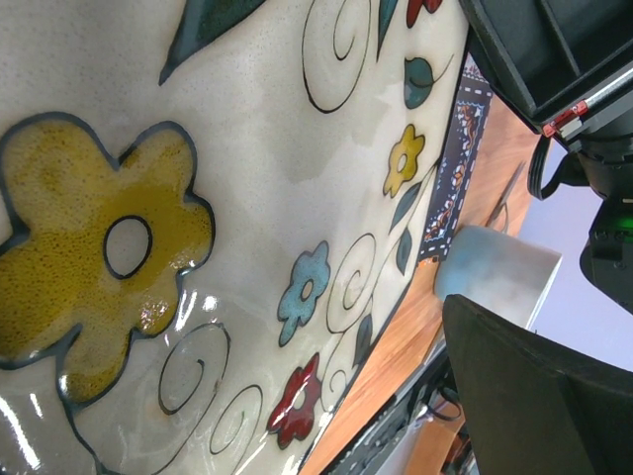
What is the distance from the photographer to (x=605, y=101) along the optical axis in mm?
185

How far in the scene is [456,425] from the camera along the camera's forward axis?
2.070 feet

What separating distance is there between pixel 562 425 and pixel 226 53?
0.348 ft

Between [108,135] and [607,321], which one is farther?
[607,321]

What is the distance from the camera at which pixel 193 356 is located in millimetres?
133

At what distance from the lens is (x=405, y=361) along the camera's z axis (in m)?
0.43

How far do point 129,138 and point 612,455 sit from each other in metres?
0.10

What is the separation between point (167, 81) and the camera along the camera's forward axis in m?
0.10

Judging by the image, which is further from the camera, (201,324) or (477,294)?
(477,294)

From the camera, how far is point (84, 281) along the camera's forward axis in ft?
0.32

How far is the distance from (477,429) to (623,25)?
0.570 ft

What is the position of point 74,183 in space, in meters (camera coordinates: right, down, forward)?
(-0.050, -0.011, 0.088)

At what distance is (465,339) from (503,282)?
0.896 feet

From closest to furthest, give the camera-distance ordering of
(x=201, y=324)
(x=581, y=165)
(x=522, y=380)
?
(x=522, y=380) → (x=201, y=324) → (x=581, y=165)

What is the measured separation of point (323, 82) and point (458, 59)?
3.74 inches

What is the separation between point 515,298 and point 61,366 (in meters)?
0.36

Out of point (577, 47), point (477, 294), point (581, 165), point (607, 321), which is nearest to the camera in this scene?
point (577, 47)

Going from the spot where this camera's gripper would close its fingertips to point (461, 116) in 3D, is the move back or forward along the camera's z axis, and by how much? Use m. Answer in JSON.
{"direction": "forward", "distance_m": 0.123}

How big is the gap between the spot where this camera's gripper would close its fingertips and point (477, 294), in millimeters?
273

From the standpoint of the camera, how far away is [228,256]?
0.436 feet

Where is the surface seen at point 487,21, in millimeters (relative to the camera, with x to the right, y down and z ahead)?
(68, -86, 169)

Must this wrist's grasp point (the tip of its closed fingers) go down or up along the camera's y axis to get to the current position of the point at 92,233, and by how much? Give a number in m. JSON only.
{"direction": "up", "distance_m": 0.021}

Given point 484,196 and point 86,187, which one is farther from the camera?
point 484,196

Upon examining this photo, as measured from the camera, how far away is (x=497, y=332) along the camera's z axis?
0.10 metres

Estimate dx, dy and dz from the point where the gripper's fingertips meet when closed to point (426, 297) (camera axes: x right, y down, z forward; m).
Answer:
(0.103, 0.036, 0.252)

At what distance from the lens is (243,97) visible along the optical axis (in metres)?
0.11

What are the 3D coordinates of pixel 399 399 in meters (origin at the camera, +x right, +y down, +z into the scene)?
(0.092, 0.179, 0.470)
